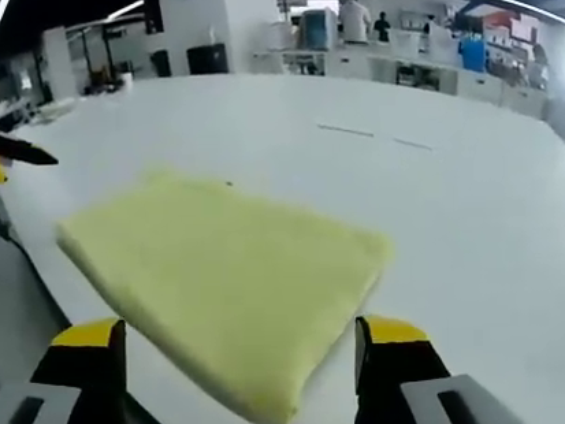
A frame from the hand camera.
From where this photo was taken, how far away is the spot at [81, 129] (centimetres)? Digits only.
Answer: 79.0
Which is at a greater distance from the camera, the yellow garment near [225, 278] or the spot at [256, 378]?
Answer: yellow garment near [225, 278]
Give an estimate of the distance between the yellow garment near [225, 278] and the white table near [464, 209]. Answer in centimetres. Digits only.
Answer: 32.2
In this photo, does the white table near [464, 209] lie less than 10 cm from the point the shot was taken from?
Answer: no
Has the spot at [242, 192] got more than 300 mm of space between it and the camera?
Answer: yes
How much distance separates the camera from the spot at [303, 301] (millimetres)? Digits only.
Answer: 245
